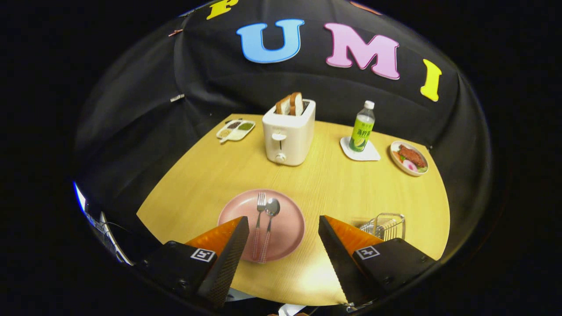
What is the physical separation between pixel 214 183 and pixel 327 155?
1.271 feet

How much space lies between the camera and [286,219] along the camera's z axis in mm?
307

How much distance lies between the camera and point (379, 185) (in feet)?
1.210

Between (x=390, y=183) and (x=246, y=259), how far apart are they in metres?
0.468

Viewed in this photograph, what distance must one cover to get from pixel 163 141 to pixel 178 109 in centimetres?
26.1

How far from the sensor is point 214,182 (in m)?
0.399

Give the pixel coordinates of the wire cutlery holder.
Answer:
[386,226]

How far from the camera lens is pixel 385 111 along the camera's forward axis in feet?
1.783

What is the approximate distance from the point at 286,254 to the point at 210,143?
1.854 ft

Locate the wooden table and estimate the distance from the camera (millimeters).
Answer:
(334, 184), 386 millimeters

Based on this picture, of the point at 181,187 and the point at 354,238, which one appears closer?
the point at 354,238

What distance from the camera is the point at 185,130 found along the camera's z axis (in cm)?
80.3

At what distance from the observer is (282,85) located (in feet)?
1.974

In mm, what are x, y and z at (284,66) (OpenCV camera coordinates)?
(-3, -513, 518)

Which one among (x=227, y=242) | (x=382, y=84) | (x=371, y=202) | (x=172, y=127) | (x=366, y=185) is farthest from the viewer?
(x=172, y=127)

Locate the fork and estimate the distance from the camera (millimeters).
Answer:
[258, 221], 301 millimeters

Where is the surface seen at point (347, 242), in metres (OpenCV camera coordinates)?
(0.047, 0.068, 0.085)

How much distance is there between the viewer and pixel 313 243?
0.260 metres

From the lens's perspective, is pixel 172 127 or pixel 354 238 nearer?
pixel 354 238

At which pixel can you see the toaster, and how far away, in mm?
(288, 134), 361 mm

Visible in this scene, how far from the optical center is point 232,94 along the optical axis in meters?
0.696
